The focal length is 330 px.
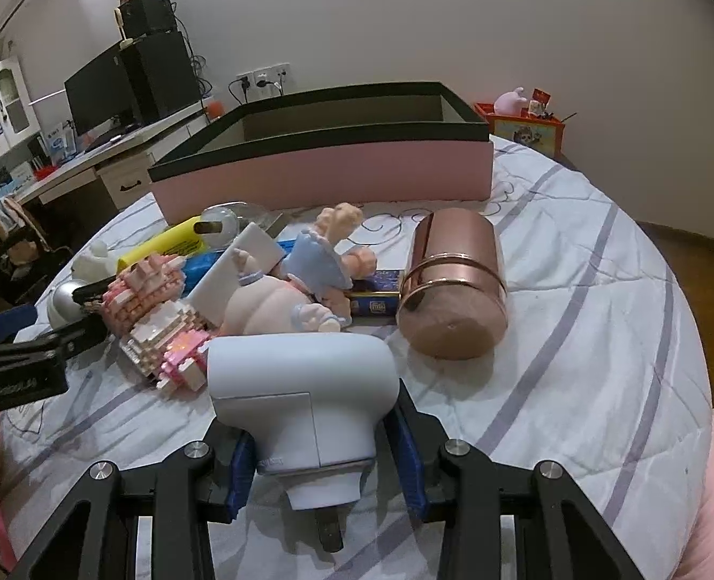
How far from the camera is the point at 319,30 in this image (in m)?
0.992

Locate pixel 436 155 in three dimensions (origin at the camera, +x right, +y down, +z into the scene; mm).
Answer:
(56, -92, 210)

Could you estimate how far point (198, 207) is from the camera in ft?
0.827

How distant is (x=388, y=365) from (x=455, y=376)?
0.048 meters

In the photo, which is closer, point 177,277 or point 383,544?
point 383,544

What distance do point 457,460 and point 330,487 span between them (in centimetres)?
3.4

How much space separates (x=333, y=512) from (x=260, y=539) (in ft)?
0.096

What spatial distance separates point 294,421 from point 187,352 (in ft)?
0.245

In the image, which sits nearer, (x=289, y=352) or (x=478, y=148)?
(x=289, y=352)

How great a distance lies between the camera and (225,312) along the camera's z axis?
0.134 metres

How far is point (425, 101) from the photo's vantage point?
0.371m

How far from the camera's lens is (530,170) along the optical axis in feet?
0.849

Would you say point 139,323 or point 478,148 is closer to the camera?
point 139,323

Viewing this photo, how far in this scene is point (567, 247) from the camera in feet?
0.572

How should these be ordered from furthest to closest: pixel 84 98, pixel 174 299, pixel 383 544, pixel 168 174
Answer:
pixel 84 98 > pixel 168 174 > pixel 174 299 > pixel 383 544

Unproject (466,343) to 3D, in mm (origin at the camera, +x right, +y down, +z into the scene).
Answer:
(43, 20, 123)

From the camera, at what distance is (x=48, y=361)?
0.328 ft

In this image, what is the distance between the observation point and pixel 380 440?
10.7 cm

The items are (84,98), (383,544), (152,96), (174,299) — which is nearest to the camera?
(383,544)

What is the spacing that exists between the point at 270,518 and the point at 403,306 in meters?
0.090

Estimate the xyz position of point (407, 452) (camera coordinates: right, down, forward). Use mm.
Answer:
(14, 42, 78)

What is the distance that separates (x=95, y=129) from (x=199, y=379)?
1992 millimetres

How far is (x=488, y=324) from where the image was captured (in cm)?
11.4
